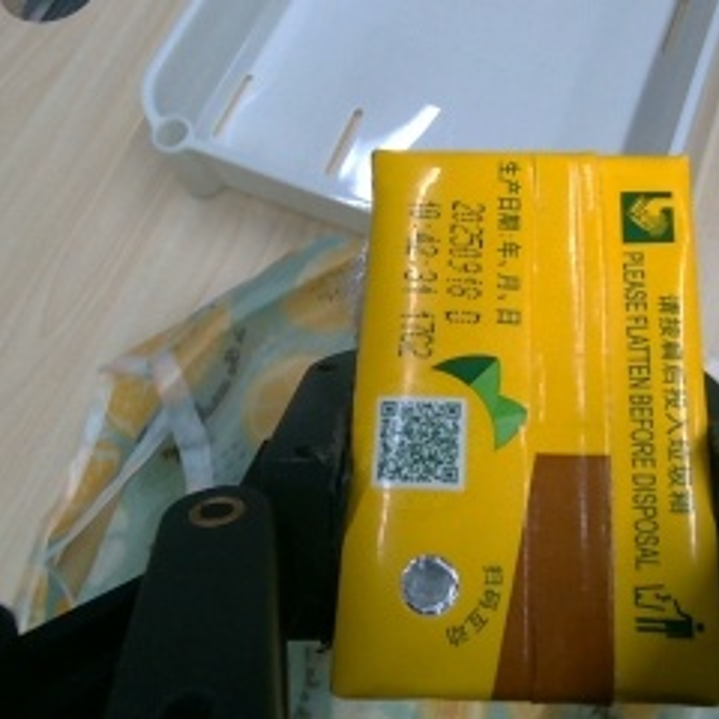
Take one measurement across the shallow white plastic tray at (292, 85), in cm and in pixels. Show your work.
Actual span: about 21.0 cm
Edges: (148, 115), (693, 115)
Span in the image = 693 - 148 = 545 px
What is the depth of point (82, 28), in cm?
31.0
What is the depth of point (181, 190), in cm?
28.5
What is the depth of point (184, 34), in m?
0.26
